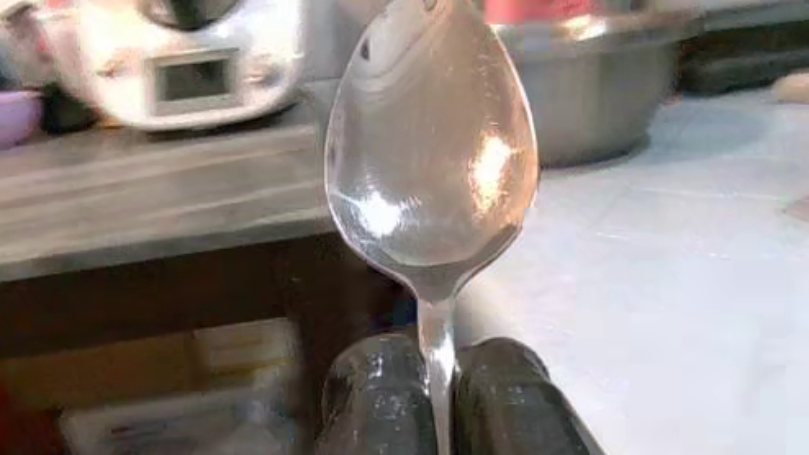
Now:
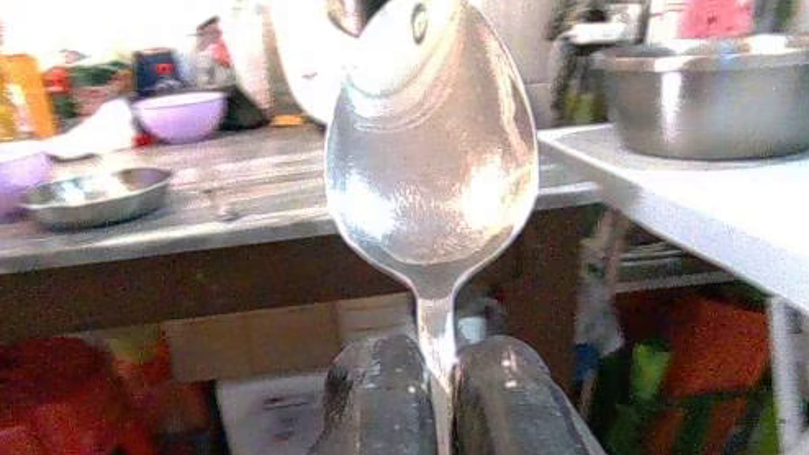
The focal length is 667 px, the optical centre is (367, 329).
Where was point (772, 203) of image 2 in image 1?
hidden
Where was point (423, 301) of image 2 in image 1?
moved
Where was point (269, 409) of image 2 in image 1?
[116, 440]
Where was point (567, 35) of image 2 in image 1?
hidden
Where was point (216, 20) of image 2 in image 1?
[28, 8]
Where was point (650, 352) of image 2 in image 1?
hidden
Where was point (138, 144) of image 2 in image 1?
out of view
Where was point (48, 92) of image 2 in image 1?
out of view
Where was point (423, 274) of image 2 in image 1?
moved
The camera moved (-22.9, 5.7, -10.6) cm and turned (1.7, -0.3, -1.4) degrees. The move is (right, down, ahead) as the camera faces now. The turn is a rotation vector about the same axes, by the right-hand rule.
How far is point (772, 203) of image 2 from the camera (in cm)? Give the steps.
Match in image 1: hidden, so can't triangulate
Estimated depth ~ 51.7 cm
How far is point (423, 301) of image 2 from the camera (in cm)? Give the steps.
Match in image 1: it moved, so can't triangulate
Estimated depth ~ 11.4 cm
